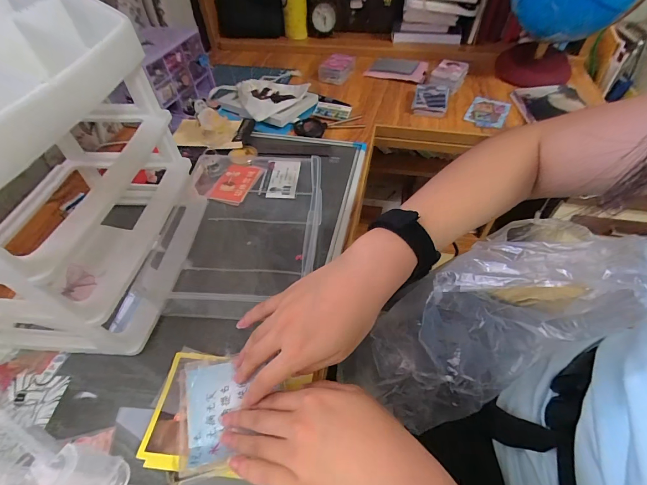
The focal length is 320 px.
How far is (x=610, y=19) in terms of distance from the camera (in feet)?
1.896

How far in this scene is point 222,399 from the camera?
11.22 inches

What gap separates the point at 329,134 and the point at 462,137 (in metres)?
0.253

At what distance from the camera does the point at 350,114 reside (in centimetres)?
63.4

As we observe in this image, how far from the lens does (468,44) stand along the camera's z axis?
79.2 cm

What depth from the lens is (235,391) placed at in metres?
0.289

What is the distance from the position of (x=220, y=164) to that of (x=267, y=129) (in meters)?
0.139

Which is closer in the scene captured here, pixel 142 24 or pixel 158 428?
pixel 158 428

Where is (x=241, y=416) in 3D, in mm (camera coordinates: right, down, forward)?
(-68, 146, 265)

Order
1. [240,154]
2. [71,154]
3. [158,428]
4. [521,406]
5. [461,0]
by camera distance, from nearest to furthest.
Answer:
[158,428] < [521,406] < [71,154] < [240,154] < [461,0]

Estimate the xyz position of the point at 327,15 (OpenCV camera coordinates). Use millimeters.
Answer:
(11, -594, 830)

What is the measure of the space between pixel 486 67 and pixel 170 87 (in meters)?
0.690

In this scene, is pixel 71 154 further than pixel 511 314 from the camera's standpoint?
Yes

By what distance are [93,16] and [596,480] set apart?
57.6cm

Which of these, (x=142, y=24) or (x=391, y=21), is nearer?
(x=142, y=24)

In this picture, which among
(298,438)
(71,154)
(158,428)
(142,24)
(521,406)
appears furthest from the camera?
(142,24)

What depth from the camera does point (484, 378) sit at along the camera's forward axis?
0.936 ft

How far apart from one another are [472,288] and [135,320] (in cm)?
32.3

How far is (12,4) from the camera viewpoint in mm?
282

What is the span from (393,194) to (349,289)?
116.1 cm

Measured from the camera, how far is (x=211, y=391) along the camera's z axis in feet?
0.942

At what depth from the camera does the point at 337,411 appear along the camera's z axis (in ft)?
0.745

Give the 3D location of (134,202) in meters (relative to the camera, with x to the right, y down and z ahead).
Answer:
(-0.274, -0.058, 0.459)
